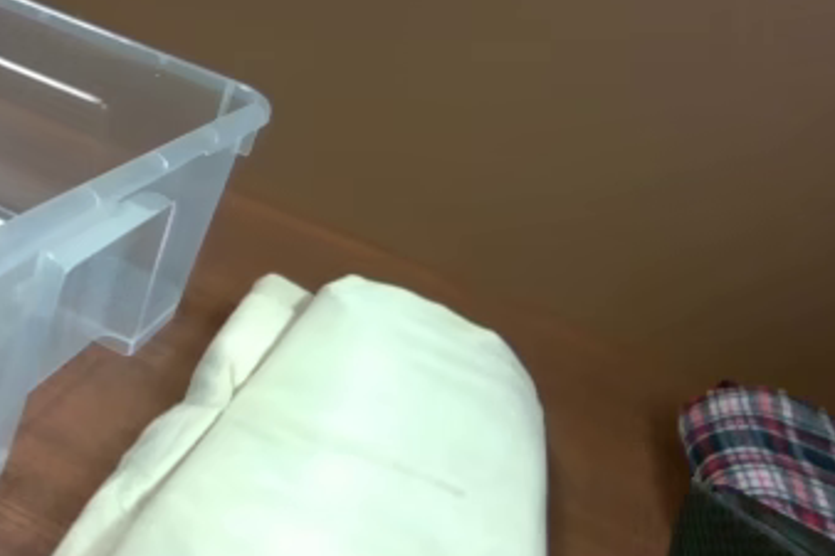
If x were measured rightward from the left edge, which of the smaller red-and-dark plaid cloth near [772, 450] and the image centre would have the higher x, the object or the centre? -> the object
Suppose a robot must pull the smaller red-and-dark plaid cloth near [772, 450], not push it, so it lines up with the image centre. Which side of the smaller red-and-dark plaid cloth near [772, 450] should the gripper hold, left or right? -> left
